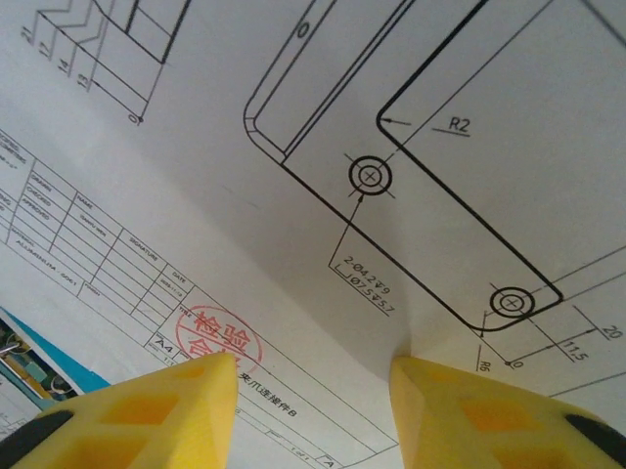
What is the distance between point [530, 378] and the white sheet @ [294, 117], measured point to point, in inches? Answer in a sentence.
I get 2.9 in.
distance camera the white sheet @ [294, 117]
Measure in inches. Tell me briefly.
About 3.0 in from the camera.
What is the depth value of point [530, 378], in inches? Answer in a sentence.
I'd estimate 3.2 in.
